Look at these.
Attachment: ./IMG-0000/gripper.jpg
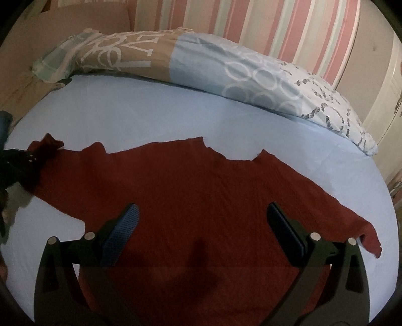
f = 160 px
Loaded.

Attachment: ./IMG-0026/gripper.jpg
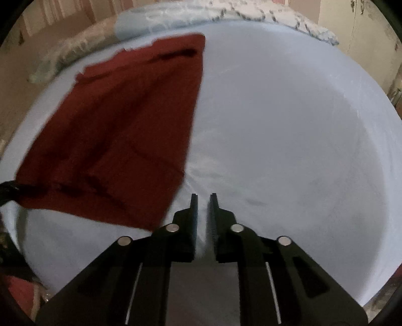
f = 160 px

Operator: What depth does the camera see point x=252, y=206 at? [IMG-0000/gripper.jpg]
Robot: Approximately 21.8 centimetres
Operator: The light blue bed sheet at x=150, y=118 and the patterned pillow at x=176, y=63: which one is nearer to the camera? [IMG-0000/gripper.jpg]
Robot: The light blue bed sheet
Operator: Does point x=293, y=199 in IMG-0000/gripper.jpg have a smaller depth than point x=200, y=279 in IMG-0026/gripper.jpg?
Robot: No
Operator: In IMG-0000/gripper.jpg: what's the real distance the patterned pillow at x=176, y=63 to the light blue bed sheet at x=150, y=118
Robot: Approximately 24.6 centimetres
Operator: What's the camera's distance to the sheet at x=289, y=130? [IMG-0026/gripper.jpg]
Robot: Approximately 17.3 centimetres
